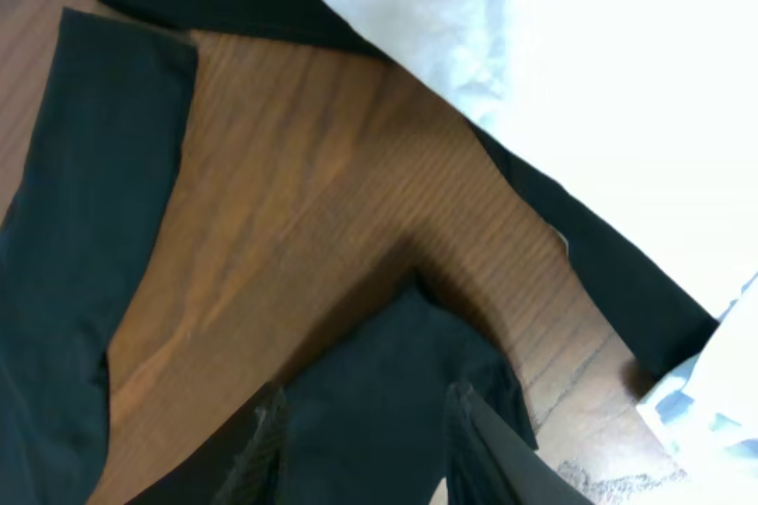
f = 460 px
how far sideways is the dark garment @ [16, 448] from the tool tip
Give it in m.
0.251 meters left, approximately.
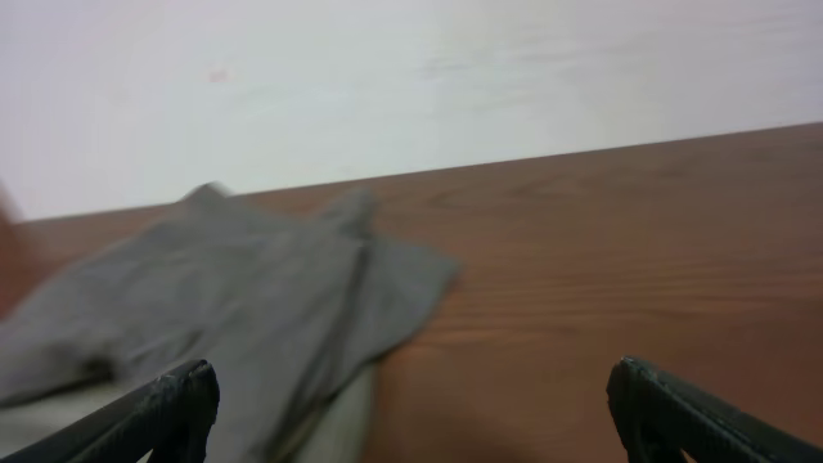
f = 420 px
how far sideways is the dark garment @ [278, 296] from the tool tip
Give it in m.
0.087 meters left, approximately.
